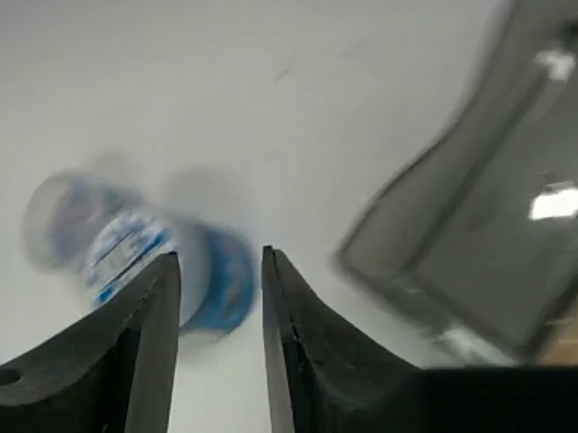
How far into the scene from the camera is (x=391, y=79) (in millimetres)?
318

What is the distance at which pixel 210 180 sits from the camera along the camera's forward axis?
0.357m

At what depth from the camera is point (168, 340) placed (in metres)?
0.123

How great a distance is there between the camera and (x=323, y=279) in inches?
12.34

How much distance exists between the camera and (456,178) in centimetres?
27.5

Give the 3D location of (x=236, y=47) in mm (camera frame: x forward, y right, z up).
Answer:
(368, -33, 106)

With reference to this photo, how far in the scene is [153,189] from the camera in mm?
374

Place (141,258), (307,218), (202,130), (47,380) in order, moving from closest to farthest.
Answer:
(47,380), (141,258), (307,218), (202,130)

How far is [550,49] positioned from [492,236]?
0.294 ft

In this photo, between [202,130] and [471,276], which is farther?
[202,130]

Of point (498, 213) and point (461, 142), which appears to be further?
point (498, 213)

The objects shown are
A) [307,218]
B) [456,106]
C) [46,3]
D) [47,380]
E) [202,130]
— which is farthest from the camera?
[46,3]

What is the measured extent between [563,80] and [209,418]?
0.807ft

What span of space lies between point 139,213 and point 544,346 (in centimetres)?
19.0

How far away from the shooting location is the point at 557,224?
269 millimetres

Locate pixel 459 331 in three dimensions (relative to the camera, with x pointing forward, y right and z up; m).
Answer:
(0.279, 0.076, -0.051)

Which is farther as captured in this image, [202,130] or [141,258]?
[202,130]

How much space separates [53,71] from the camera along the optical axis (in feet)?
1.451

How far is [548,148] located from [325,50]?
0.131 meters

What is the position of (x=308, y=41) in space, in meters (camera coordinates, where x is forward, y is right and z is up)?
(0.345, 0.011, 0.102)

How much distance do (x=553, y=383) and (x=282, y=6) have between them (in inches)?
13.85

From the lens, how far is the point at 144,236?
28.1 cm
